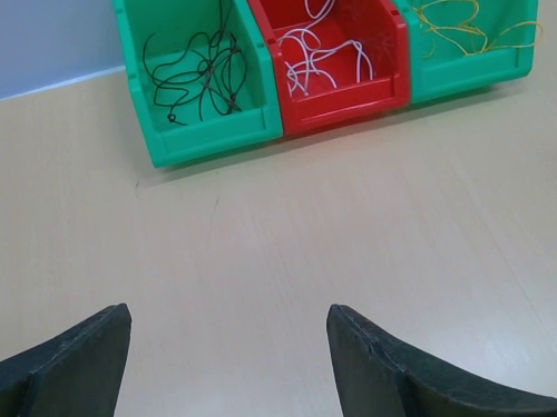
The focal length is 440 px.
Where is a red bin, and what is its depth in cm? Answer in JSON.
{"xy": [364, 17], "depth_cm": 41.3}
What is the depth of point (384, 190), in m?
0.39
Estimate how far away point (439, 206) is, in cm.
38.0
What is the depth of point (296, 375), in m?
0.33
